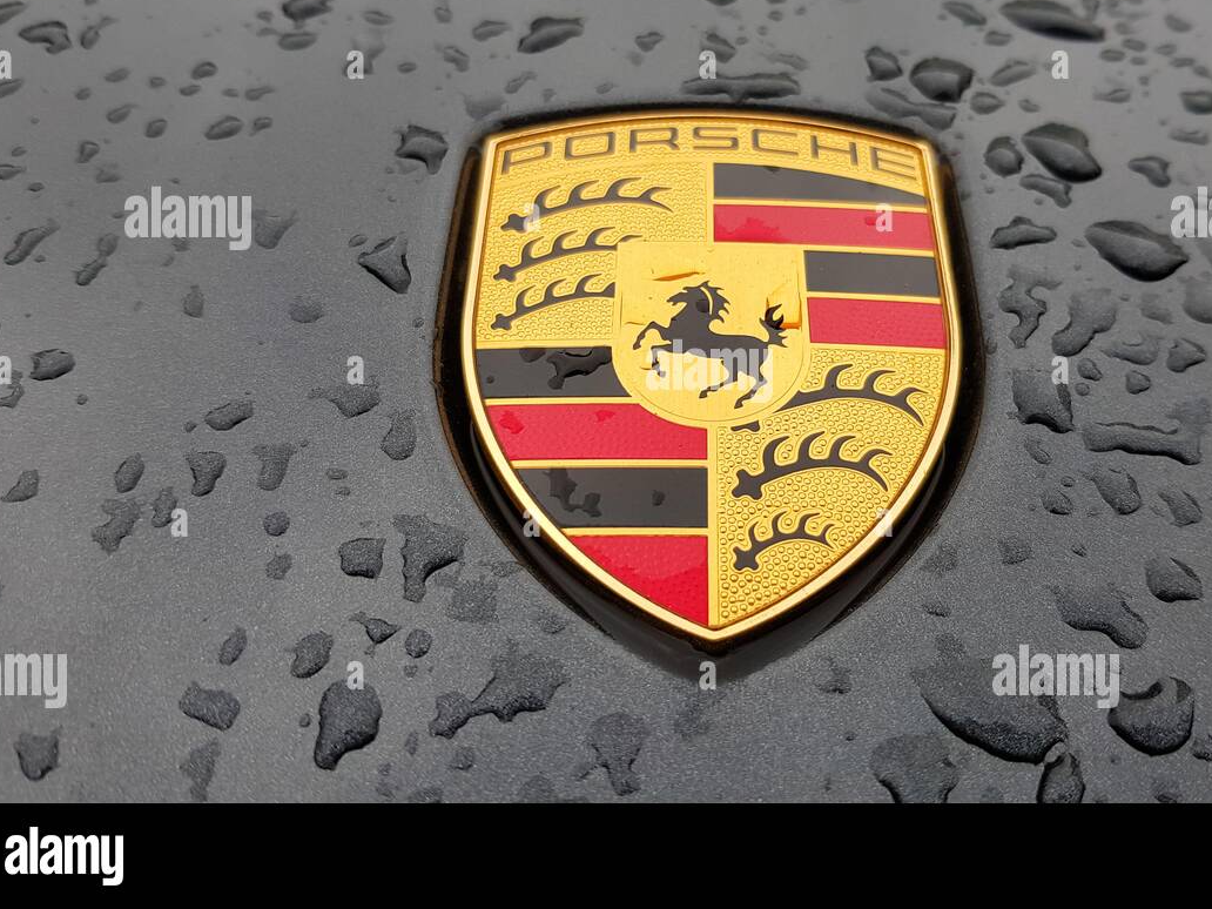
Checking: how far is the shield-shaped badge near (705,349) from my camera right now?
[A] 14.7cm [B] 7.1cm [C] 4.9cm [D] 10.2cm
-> [A] 14.7cm
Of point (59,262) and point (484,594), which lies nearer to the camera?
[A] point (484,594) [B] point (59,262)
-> [A] point (484,594)
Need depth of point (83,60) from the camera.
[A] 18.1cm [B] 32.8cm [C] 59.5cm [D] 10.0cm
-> [A] 18.1cm
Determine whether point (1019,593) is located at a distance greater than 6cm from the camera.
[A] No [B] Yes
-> [B] Yes
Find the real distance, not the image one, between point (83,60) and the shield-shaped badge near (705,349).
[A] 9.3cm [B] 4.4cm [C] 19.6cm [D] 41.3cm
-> [A] 9.3cm
